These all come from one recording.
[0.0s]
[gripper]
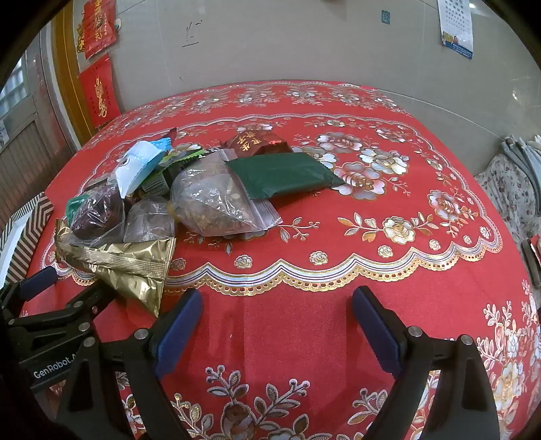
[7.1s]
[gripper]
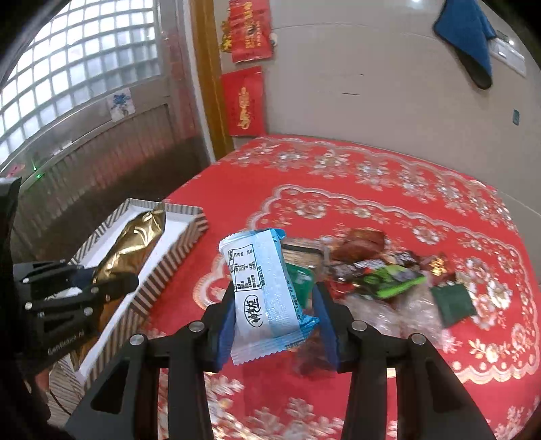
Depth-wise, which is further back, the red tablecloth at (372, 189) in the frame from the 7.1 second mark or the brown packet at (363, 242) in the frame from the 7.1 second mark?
the red tablecloth
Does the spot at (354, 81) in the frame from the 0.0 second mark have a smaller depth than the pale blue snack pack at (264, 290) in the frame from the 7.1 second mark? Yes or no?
no
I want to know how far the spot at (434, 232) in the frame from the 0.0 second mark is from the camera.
about 14 centimeters
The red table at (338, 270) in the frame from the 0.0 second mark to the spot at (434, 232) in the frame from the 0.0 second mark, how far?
about 10 centimeters
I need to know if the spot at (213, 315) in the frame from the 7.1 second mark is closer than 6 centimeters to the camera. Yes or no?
no
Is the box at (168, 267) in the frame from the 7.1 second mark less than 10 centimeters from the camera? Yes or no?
no
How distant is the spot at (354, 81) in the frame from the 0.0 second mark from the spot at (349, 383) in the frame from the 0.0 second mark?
about 69 centimeters
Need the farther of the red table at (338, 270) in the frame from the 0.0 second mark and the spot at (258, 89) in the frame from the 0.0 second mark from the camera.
the spot at (258, 89) in the frame from the 0.0 second mark
